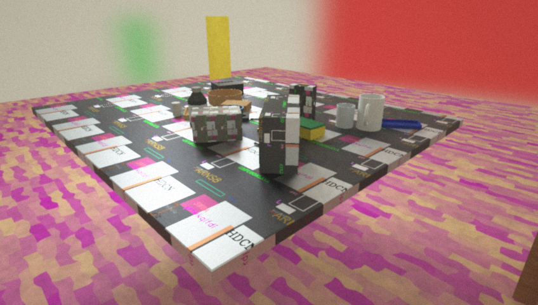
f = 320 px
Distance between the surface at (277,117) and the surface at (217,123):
27.9 cm
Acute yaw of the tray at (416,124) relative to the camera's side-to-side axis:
10 deg
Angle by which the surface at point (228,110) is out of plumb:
90 deg
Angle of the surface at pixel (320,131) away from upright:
0 deg
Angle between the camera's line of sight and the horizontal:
23 deg
